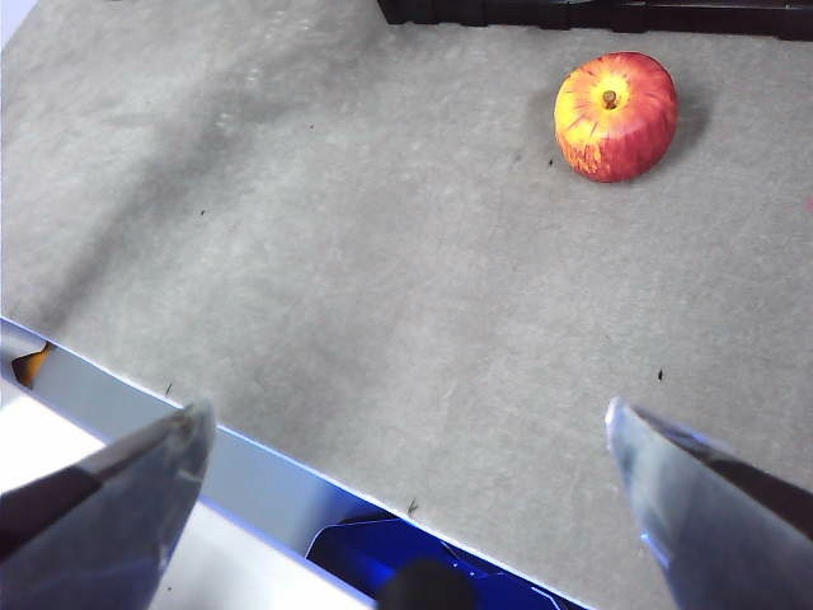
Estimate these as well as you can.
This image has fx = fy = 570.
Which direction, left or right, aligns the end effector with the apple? Hmm, right.
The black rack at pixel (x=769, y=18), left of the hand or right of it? I'm going with right.
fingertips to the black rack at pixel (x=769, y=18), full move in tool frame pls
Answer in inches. Move 9.0 inches right, 4.3 inches up and 11.6 inches forward.
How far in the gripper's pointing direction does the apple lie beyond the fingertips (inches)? Approximately 9.2 inches.
